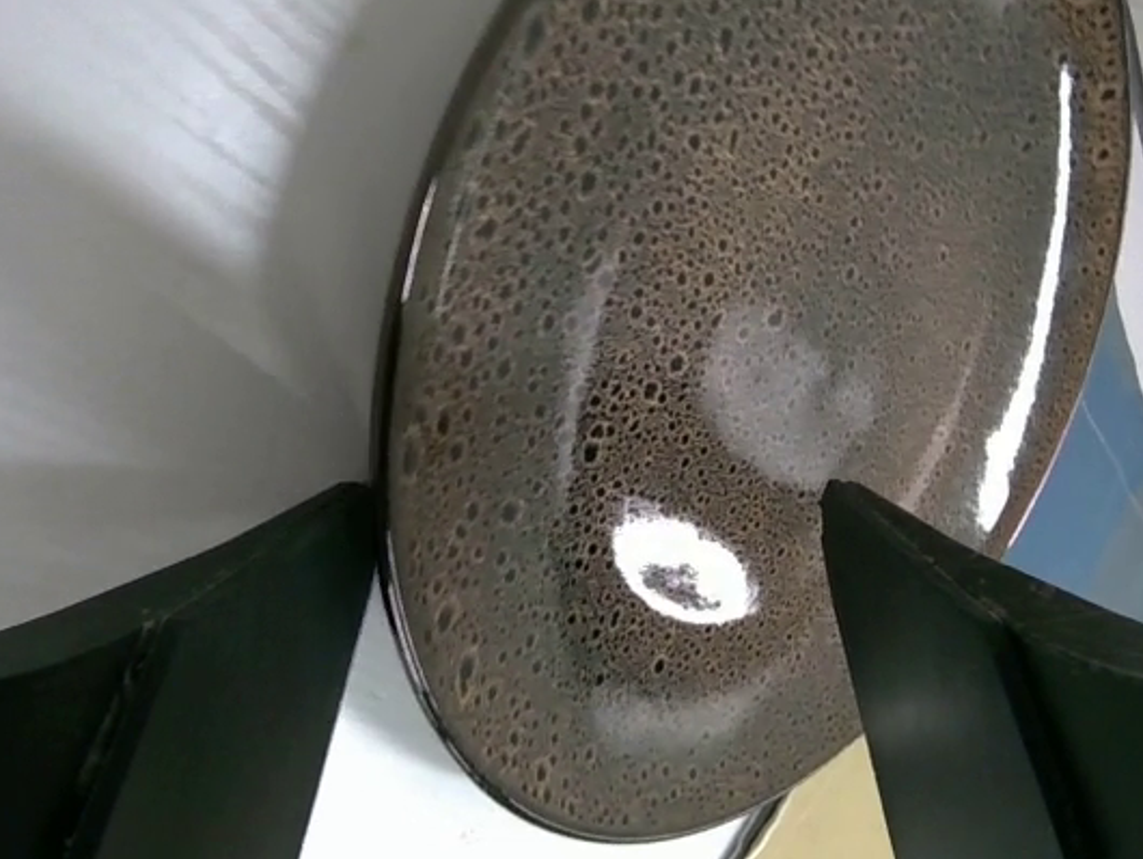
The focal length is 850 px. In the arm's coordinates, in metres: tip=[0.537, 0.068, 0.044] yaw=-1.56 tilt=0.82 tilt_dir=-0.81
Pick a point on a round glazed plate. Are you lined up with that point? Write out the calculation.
Round glazed plate: at (773, 203)
Spot straight below the gripper: (548, 469)
Gap right in the image ~ 0.059 m
Gap up in the image ~ 0.044 m
Image right, in the arm's axes = (cos(yaw), sin(yaw)) = (cos(-1.56), sin(-1.56)) = (0.011, -1.000)
Image up, in the arm's axes = (-sin(yaw), cos(yaw)) = (1.000, 0.011)
Move = gap right * image right + gap up * image up = 0.059 * (0.011, -1.000) + 0.044 * (1.000, 0.011) = (0.045, -0.059) m
New position = tip + move = (0.537, 0.068) + (0.045, -0.059) = (0.582, 0.009) m
Length of the move = sqrt(0.045**2 + (-0.059)**2) = 0.074 m
Lined up (within 0.02 m)? 0.074 >= 0.02, so no
